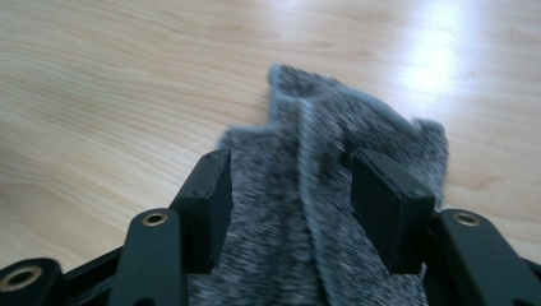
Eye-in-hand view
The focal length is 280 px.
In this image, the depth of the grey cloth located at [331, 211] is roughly 15.3cm.
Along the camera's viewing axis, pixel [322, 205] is 15.4cm out.
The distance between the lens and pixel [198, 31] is 27.8cm.
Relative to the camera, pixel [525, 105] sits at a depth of 19.2cm.
